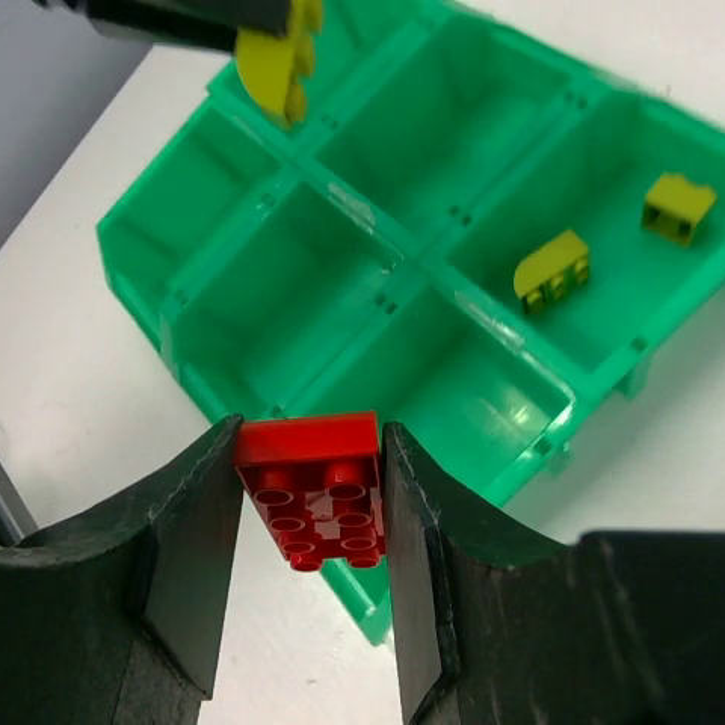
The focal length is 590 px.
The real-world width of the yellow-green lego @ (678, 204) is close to 3 centimeters.
